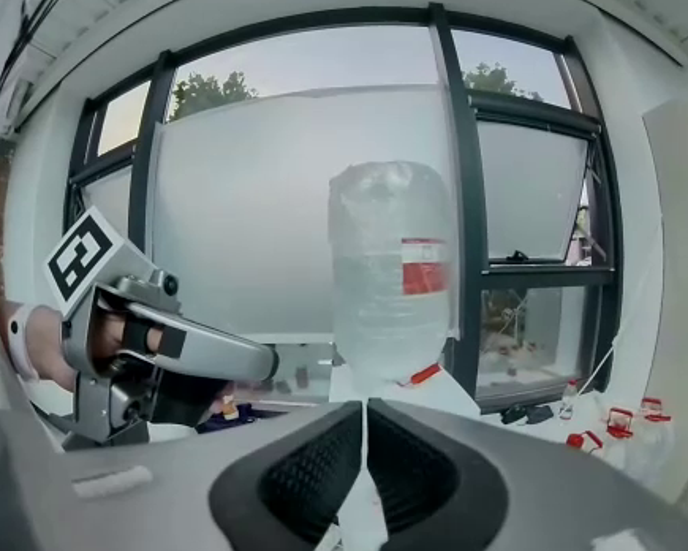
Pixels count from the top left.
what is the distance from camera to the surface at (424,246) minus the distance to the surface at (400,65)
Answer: About -0.567 m
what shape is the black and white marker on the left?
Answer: roughly square
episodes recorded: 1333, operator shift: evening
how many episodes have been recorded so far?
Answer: 1333 episodes
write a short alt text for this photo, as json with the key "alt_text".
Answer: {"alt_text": "wide-angle view from a gripper facing a big clear plastic container in front of a window, with another hand-held gripper on the left"}
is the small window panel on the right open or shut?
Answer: it's tilted open a bit.
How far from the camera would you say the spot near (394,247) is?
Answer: About 0.405 m
